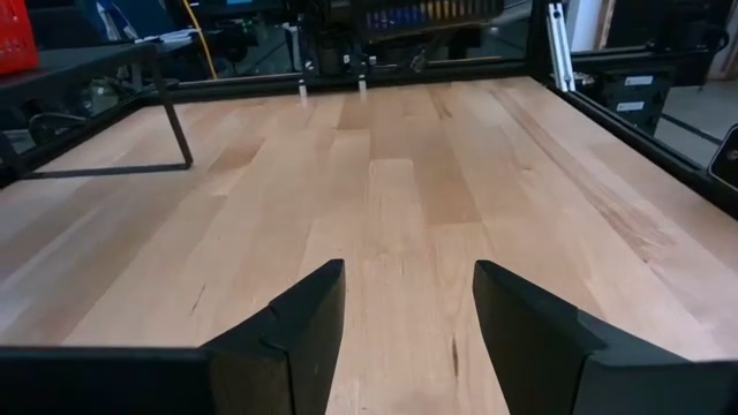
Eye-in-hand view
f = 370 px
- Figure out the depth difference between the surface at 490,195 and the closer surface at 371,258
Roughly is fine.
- 56 mm
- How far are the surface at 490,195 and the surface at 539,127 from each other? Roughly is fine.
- 175 mm
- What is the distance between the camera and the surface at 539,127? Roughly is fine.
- 445 mm
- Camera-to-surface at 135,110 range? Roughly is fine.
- 657 mm
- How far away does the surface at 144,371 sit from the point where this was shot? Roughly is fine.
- 36 mm
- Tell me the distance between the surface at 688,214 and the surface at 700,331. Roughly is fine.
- 122 mm
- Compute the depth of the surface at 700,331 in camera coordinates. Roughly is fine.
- 198 mm
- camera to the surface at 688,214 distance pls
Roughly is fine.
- 281 mm
